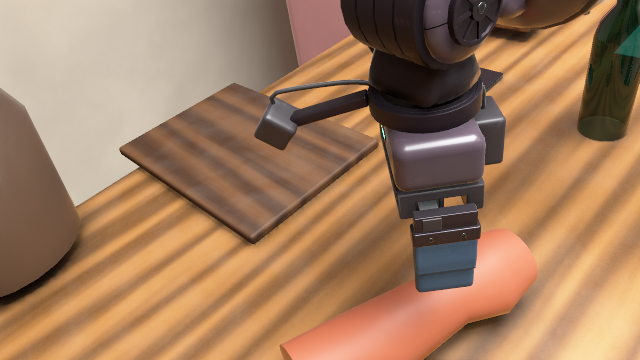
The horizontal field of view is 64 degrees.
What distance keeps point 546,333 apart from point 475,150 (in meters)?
0.268

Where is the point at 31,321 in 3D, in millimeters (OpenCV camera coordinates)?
(-325, 160, 581)

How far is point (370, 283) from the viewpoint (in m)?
0.549

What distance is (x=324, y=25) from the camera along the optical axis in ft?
4.281

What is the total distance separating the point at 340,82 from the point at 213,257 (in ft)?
1.173

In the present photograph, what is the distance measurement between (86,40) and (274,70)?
2.454 ft

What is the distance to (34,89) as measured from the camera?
55.44 inches

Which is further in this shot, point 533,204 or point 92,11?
point 92,11

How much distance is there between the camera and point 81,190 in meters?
1.610

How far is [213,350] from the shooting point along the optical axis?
51.4cm

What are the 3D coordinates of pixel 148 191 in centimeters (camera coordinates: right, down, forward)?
(-24.6, 1.6, 73.9)

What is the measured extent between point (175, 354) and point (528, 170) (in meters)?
0.468

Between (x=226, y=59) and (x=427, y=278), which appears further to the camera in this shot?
(x=226, y=59)

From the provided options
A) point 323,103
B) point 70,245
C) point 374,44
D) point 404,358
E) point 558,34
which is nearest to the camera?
point 374,44

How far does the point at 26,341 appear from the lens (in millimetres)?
560

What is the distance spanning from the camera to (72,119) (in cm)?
151.3

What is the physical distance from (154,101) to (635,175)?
1.438 m

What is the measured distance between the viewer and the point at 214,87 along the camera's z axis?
6.065ft

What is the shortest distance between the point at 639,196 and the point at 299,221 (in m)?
0.394

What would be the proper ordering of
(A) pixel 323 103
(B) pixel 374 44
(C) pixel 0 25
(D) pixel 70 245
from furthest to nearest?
(C) pixel 0 25 → (D) pixel 70 245 → (A) pixel 323 103 → (B) pixel 374 44

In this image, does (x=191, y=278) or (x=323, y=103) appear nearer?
(x=323, y=103)

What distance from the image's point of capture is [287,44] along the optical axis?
6.684 feet

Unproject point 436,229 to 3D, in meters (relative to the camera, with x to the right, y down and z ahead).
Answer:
(0.070, 0.030, 0.312)
